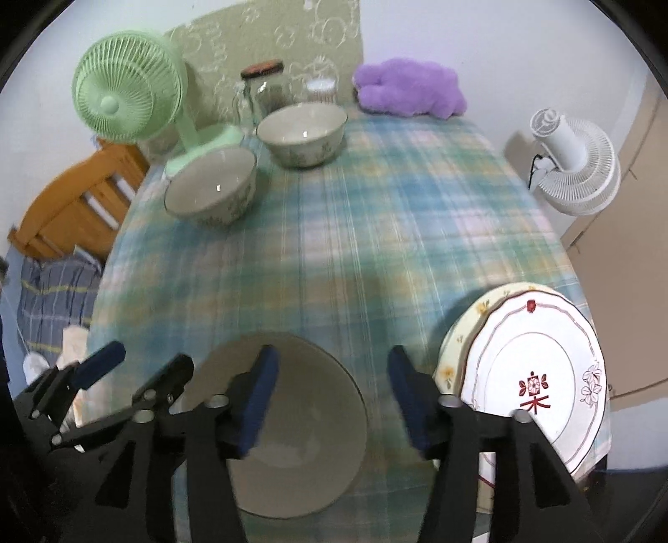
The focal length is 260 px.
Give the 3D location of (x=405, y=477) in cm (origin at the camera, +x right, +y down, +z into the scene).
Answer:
(6.2, 16.0, 16.6)

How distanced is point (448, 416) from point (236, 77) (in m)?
0.590

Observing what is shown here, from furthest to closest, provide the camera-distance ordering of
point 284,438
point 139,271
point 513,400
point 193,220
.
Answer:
point 139,271 → point 193,220 → point 513,400 → point 284,438

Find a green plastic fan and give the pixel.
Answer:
(125, 94)

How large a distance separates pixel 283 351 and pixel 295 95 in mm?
517

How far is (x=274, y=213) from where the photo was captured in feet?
1.002

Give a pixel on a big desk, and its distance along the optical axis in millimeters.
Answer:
(355, 234), 279 millimeters

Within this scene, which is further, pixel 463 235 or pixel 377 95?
pixel 377 95

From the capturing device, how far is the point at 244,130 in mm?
431

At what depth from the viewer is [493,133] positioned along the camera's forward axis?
1.661 ft

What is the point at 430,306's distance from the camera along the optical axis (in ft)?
0.765

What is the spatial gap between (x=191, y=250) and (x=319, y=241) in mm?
168

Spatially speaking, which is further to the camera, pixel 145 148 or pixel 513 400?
pixel 145 148

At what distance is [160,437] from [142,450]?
0.011 m

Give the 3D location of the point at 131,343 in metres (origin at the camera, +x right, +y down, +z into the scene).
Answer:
(-0.248, 0.071, 0.242)

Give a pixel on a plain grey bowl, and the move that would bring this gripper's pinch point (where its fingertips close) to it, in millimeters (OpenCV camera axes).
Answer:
(304, 418), offset (-17, 42, 10)

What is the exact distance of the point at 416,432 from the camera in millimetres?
69

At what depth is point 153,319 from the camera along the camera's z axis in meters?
0.254

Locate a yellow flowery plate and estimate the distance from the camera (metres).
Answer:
[467,329], 0.179 metres

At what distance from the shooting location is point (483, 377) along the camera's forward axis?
6.37 inches

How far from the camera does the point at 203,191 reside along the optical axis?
296 mm
